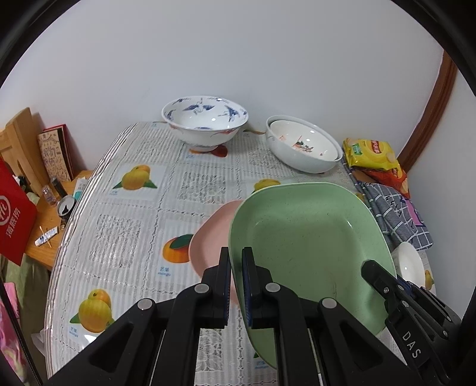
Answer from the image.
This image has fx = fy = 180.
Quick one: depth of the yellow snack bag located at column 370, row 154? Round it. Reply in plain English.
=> Around 16 in.
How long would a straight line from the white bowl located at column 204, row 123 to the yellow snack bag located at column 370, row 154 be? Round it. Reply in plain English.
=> Just about 18 in.
